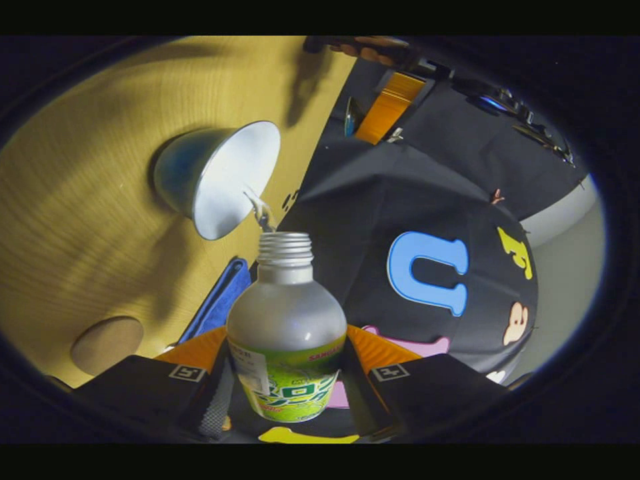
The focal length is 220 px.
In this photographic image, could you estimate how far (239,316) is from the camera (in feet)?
0.280

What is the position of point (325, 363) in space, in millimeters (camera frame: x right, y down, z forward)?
(5, 67, 86)

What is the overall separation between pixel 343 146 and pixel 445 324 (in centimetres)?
71.4

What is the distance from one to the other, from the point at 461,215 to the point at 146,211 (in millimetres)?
727

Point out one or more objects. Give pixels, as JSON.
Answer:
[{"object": "round coaster", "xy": [107, 345]}]

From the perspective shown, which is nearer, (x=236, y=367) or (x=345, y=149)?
(x=236, y=367)

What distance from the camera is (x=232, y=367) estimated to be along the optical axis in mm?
88

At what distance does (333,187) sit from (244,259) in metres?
0.388

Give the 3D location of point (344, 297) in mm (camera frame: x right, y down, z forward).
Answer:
(75, 189, 595)

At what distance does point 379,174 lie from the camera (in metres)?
0.615

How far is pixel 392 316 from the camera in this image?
552mm

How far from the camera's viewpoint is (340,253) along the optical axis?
2.011ft

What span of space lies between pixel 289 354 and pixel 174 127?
0.162 metres

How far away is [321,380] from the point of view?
3.41 inches

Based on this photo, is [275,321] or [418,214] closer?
[275,321]

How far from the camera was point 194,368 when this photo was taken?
2.34 inches

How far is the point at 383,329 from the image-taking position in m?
0.550

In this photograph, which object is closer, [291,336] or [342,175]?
[291,336]
